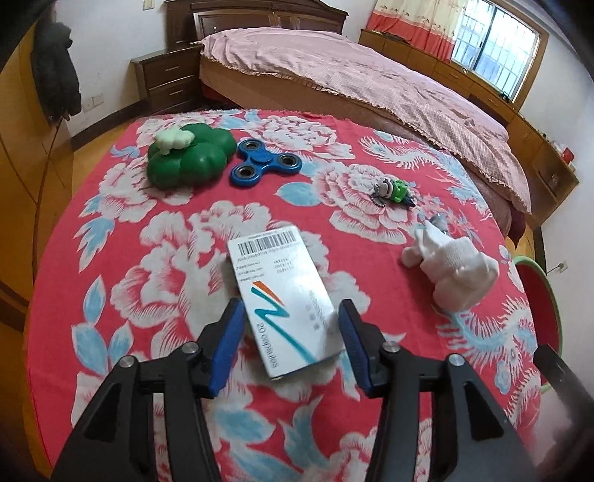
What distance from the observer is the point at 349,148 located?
0.263 meters

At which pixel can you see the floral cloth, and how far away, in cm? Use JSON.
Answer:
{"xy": [179, 230], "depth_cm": 16.5}

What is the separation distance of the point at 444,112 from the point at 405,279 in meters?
0.996

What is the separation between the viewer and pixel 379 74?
928 millimetres

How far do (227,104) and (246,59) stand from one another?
347 mm

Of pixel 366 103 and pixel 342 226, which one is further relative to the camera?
pixel 366 103

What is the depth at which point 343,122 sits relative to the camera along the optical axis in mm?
304

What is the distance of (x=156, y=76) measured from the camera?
37.43 inches

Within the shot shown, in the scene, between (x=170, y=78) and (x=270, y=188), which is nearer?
(x=270, y=188)

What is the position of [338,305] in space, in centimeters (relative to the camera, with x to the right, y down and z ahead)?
(3.0, 4.1, 15.0)

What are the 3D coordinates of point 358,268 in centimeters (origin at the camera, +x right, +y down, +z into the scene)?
(4.9, 1.8, 16.8)

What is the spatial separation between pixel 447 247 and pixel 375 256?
6.0 cm

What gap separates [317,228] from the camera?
0.604 ft

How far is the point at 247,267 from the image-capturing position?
13.3 centimetres

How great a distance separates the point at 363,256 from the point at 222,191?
133 mm

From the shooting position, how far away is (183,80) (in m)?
1.103

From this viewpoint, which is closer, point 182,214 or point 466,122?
point 182,214

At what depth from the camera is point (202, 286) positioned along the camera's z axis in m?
0.144

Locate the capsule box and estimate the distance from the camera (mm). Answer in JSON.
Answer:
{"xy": [283, 301], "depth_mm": 124}
